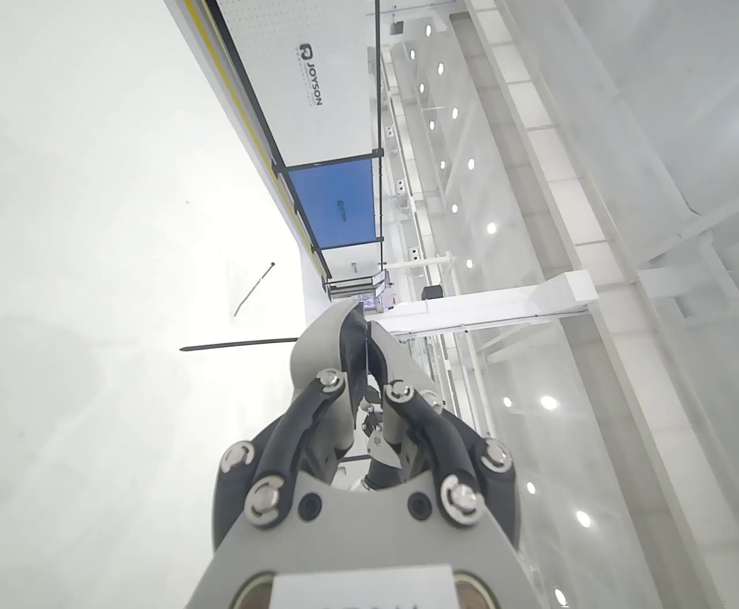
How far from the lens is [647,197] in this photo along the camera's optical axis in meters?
2.766

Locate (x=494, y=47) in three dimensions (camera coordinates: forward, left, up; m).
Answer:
(3.960, -2.023, 4.074)

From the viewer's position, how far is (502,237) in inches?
159.66

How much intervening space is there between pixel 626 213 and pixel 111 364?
4435 millimetres

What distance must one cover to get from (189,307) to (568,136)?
508.2cm

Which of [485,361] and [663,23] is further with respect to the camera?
[485,361]

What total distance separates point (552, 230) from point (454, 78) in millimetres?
3521

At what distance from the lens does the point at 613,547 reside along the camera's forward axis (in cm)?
277.4

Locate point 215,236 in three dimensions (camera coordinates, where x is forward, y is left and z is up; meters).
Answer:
(0.313, 0.180, 0.091)

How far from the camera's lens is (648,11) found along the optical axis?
8.208 feet

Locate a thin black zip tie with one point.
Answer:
(239,344)

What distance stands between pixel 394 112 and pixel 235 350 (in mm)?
6763

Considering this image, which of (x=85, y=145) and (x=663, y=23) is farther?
(x=663, y=23)

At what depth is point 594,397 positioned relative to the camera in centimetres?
306.4

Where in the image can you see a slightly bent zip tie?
[253, 288]

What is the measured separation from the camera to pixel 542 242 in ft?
12.144

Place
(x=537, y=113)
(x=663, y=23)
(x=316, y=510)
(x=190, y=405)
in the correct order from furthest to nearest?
1. (x=537, y=113)
2. (x=663, y=23)
3. (x=190, y=405)
4. (x=316, y=510)

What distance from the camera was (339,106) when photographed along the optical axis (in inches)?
67.27

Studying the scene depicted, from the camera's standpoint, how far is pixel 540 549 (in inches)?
139.24
